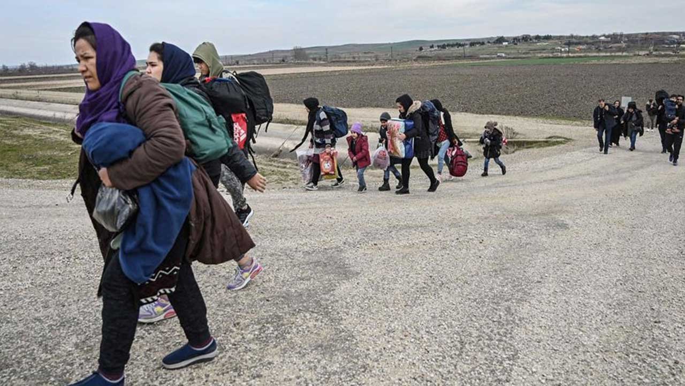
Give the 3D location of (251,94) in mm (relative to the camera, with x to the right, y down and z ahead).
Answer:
(-891, -964, 5496)

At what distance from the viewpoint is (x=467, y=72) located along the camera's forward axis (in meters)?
65.4

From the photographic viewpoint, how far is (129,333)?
293 cm

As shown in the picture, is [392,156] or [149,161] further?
[392,156]

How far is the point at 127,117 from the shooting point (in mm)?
2779

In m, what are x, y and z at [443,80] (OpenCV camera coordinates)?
(9.44, -10.49, 52.12)

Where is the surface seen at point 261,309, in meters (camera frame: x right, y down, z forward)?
(-0.62, 0.89, 4.29)

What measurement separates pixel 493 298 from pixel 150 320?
2.66 m

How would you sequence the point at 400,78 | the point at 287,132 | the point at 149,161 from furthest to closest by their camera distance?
the point at 400,78 > the point at 287,132 > the point at 149,161

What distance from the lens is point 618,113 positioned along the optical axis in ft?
47.6

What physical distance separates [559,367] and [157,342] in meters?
2.62

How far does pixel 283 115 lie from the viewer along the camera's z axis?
1021 inches

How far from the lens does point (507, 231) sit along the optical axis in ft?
21.6

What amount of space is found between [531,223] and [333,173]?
4.06 m

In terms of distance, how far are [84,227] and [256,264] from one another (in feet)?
10.5

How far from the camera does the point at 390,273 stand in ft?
16.8

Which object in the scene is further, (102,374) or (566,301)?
(566,301)

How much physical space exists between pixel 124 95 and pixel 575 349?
319 centimetres

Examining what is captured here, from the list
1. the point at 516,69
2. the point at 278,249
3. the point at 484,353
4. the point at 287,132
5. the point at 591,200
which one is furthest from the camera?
the point at 516,69

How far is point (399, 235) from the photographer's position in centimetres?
641

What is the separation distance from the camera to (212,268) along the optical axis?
17.0 feet

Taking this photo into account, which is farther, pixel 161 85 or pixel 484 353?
pixel 484 353

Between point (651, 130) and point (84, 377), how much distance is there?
736 inches
